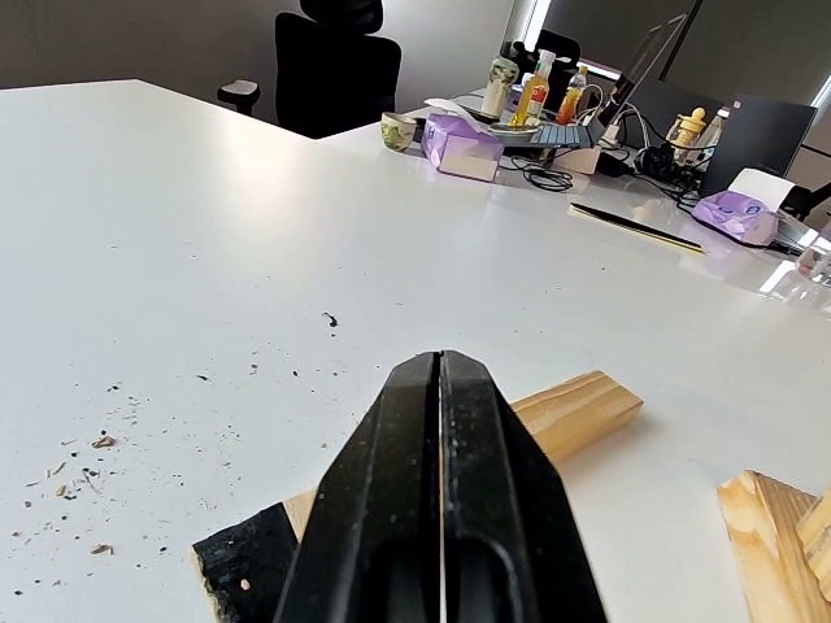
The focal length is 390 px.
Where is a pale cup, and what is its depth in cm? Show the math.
Pixel: (399, 130)
Opposite edges: (381, 132), (414, 132)
Size in the image = 414 - 381 = 33 px
Real size ≈ 5.2 cm
Distance from the camera = focal length · real size / size in the image = 390 · 5.2 / 33 = 61.5 cm
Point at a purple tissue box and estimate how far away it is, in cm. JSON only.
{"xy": [461, 146], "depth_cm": 57.9}
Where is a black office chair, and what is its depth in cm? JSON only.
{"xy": [331, 59], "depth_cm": 146.1}
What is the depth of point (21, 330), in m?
0.186
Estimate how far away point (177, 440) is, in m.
0.165
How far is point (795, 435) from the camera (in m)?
0.289
